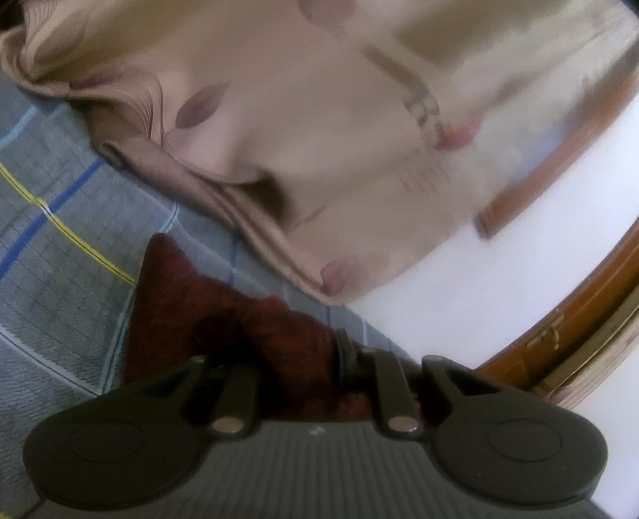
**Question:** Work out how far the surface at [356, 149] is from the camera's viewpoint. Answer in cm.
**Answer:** 35.3 centimeters

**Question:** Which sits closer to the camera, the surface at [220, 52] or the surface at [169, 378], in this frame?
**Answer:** The surface at [169, 378]

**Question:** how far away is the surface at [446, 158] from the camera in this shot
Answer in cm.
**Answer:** 41.3 centimeters

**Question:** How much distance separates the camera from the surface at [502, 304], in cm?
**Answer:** 71.3 centimeters

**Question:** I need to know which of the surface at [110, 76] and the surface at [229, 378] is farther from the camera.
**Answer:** The surface at [110, 76]

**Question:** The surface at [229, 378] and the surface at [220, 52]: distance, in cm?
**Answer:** 38.2 centimeters

